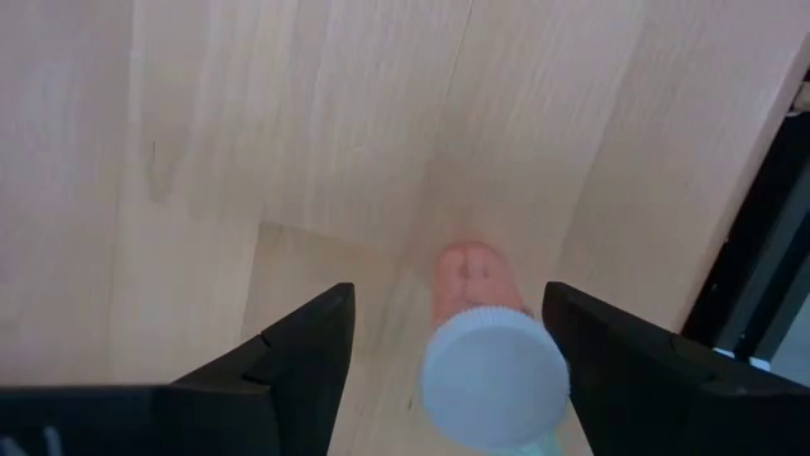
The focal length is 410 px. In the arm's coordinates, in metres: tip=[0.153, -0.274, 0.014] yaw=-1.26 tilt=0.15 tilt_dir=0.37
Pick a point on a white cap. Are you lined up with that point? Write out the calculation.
White cap: at (496, 369)
Going straight down, the gripper lands at: (446, 303)
Offset right in the picture ~ 0.005 m
Offset up in the picture ~ 0.004 m
Picture right, in the arm's axes = (cos(yaw), sin(yaw)) = (cos(-1.26), sin(-1.26)) = (0.306, -0.952)
Picture up, in the arm's axes = (-sin(yaw), cos(yaw)) = (0.952, 0.306)
Move = offset right * picture right + offset up * picture up = 0.005 * (0.306, -0.952) + 0.004 * (0.952, 0.306) = (0.005, -0.004) m
New position = tip + move = (0.153, -0.274) + (0.005, -0.004) = (0.158, -0.278) m
Length of the move = sqrt(0.005**2 + (-0.004)**2) = 0.006 m
Lined up (within 0.02 m)? 0.006 < 0.02, so yes
